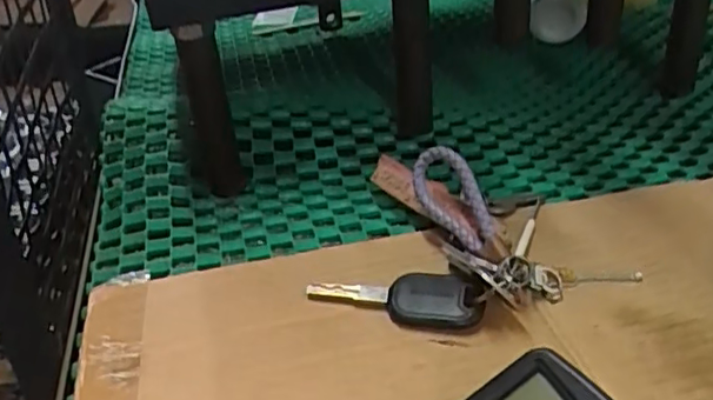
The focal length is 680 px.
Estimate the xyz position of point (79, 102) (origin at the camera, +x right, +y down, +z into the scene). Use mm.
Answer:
(-512, -180, 1261)

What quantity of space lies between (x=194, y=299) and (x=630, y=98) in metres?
0.349

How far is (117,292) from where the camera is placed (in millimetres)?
322

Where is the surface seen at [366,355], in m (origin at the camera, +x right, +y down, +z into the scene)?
(0.004, 0.065, 0.283)

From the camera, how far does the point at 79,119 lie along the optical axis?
49.49 inches

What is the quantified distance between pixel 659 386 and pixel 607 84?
306 mm

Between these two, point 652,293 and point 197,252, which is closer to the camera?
point 652,293

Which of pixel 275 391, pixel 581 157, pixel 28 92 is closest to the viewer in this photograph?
pixel 275 391

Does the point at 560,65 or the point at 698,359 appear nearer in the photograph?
the point at 698,359

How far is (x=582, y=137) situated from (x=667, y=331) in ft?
0.616

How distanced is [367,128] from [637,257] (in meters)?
0.185

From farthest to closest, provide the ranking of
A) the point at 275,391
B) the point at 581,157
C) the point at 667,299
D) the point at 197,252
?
the point at 581,157 > the point at 197,252 > the point at 667,299 > the point at 275,391

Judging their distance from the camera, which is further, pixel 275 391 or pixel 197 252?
pixel 197 252

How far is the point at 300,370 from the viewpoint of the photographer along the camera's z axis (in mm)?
278

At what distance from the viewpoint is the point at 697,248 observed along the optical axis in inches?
13.06

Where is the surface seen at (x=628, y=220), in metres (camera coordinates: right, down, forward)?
(0.141, 0.011, 0.353)

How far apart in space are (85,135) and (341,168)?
0.980 meters

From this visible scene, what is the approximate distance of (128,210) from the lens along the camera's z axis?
1.273ft

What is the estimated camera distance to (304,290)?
0.316m

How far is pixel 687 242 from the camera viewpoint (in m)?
0.336

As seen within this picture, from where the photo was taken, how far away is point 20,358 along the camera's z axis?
851 millimetres

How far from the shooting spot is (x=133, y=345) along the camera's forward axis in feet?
0.952

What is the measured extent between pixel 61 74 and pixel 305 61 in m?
0.904
